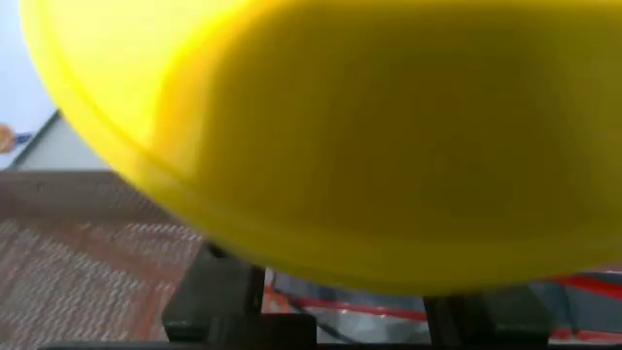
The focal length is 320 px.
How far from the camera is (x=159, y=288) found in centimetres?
27.5

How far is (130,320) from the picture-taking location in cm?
26.2

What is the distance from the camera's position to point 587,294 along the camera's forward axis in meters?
0.278

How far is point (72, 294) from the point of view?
10.95 inches

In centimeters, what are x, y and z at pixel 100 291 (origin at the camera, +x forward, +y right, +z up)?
(27.7, -18.6, -10.0)

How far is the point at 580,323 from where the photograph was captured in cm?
26.6

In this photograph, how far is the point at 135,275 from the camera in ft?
0.926

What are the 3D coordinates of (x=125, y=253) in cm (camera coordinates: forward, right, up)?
(29.5, -17.3, -7.0)

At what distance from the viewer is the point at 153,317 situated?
265mm

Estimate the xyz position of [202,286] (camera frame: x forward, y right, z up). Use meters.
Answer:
(0.072, -0.025, -0.024)

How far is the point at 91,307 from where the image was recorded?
270mm

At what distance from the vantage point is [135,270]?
0.935 ft
